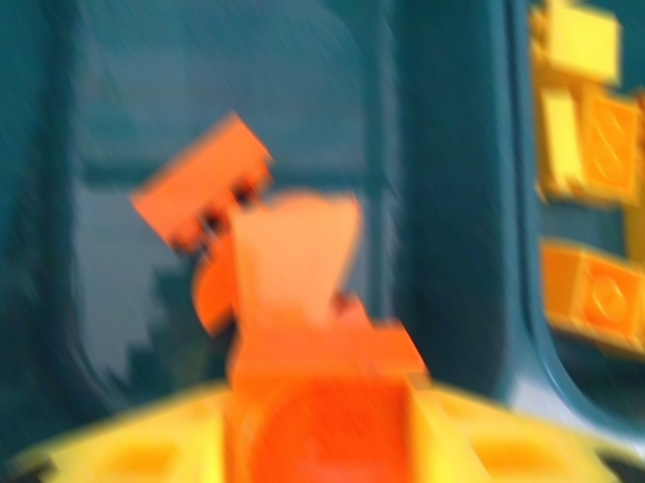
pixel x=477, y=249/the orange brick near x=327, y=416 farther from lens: pixel x=477, y=249
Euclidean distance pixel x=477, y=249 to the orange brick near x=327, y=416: 0.104 meters
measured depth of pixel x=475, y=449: 0.067 meters
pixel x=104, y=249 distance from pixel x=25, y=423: 0.068 meters
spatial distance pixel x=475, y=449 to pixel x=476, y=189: 0.116 meters
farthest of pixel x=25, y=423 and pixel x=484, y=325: pixel x=484, y=325
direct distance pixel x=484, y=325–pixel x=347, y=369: 0.095 meters
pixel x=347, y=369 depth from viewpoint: 0.080 meters
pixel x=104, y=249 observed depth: 0.179 meters
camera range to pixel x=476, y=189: 0.167 meters
